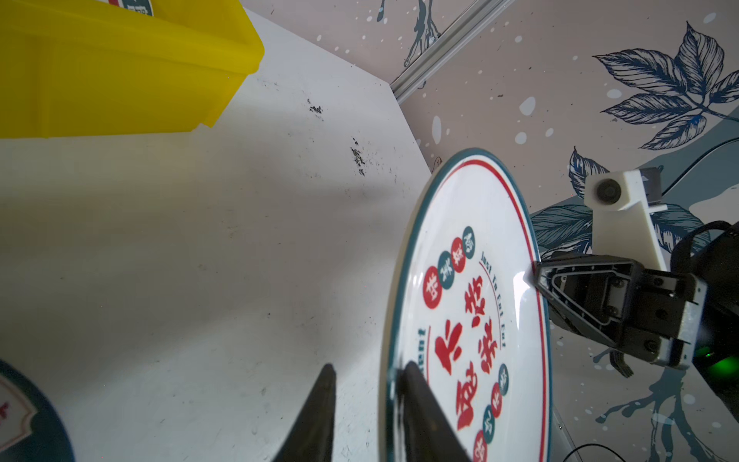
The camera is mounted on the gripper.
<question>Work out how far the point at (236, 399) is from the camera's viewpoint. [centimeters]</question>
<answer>approximately 17.6 centimeters</answer>
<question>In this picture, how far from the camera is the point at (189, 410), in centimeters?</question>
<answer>approximately 15.7 centimeters</answer>
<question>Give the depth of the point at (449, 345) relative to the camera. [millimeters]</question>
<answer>approximately 126 millimeters</answer>
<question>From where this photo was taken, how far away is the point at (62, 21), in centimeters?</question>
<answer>approximately 10.4 centimeters</answer>
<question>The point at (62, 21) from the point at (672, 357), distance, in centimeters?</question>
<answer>approximately 38.4 centimeters</answer>
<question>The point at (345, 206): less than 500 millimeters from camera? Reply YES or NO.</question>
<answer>YES</answer>
